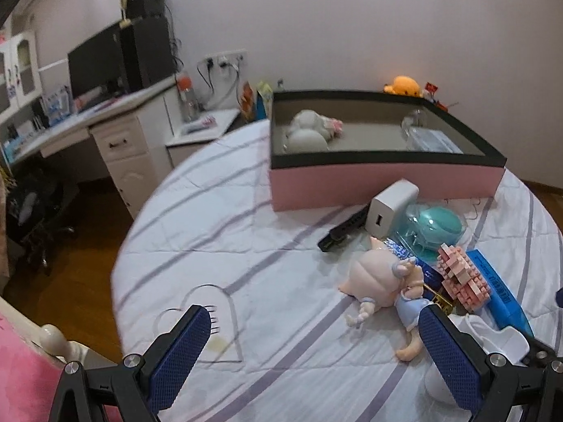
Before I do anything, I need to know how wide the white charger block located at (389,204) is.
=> 2.7 centimeters
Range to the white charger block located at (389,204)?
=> 19.6 centimeters
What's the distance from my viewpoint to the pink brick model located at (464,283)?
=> 13.9 centimeters
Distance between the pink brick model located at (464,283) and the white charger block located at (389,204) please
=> 8.7 centimeters
